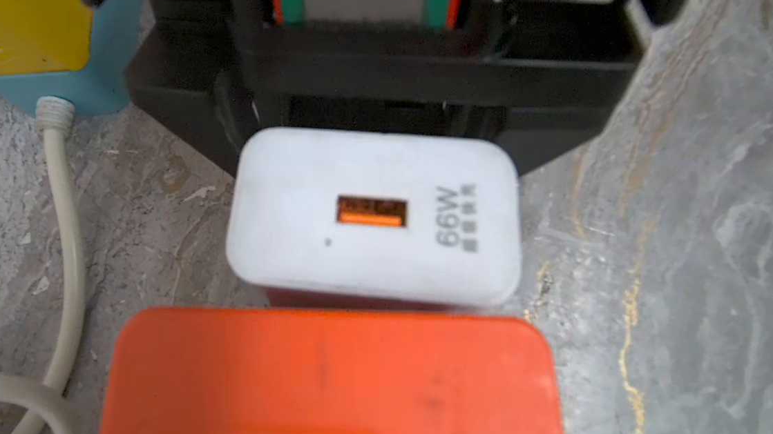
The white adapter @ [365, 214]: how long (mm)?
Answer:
47
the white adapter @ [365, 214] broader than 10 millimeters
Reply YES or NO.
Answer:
YES
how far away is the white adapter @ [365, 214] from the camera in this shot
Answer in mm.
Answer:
75
